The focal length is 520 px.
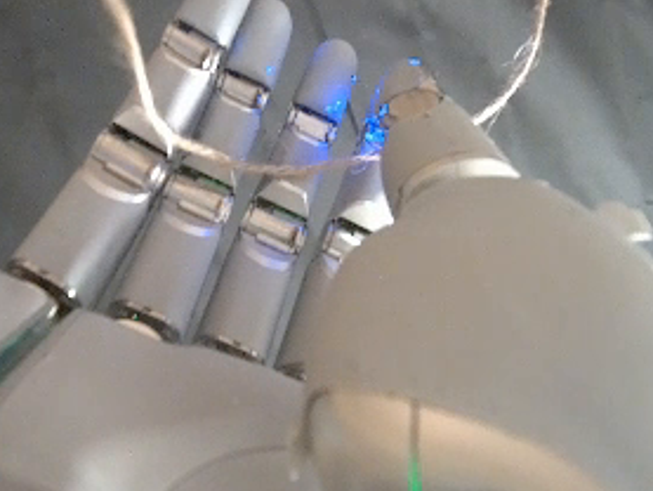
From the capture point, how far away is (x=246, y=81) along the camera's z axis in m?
0.123

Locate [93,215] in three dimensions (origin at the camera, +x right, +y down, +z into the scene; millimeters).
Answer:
(-44, -5, 92)

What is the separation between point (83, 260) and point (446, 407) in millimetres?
65

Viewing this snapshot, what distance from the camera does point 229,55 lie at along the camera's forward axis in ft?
0.400

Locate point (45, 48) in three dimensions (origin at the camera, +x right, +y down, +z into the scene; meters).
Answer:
(-0.201, -0.130, 0.346)

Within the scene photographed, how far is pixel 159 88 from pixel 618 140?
74.5 centimetres

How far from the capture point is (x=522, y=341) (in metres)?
0.056

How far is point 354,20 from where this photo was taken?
477mm

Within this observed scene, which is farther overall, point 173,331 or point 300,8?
point 300,8

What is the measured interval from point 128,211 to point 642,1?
0.789 metres

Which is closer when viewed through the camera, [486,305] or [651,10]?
[486,305]

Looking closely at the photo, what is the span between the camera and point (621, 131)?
0.726m

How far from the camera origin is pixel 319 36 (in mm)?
461

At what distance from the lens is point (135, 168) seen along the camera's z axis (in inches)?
3.99

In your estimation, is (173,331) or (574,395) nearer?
(574,395)

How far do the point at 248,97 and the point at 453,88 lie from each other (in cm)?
47.6

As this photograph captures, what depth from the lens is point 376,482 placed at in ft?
0.176

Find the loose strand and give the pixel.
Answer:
(175, 142)
